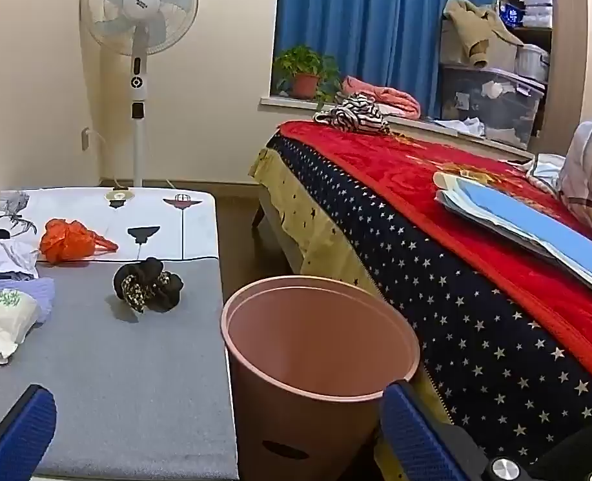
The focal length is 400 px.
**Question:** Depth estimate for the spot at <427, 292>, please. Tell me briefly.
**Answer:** Estimated at 0.467 m.

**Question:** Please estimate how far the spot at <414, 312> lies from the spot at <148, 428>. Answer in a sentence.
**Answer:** They're about 0.352 m apart.

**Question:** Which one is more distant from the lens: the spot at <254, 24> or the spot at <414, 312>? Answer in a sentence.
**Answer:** The spot at <254, 24> is farther.

